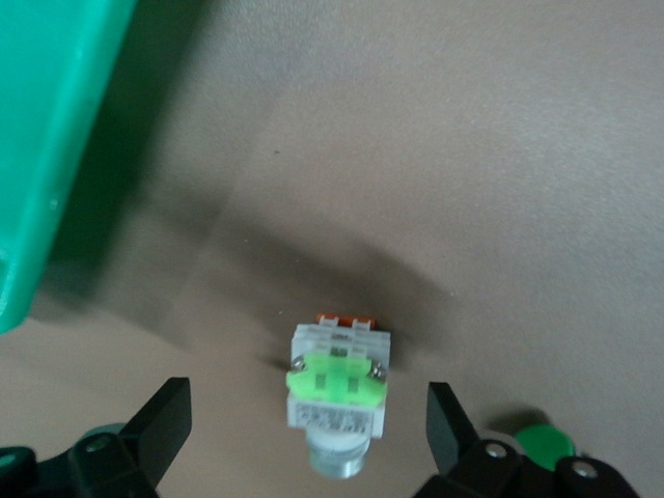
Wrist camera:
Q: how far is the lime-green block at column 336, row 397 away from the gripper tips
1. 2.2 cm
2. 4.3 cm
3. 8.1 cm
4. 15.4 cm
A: 1.
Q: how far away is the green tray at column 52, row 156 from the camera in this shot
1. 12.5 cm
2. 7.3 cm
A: 1.
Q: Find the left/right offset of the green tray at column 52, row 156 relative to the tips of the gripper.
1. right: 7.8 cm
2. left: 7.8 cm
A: 2.
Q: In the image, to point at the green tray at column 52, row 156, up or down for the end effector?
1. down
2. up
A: 2.
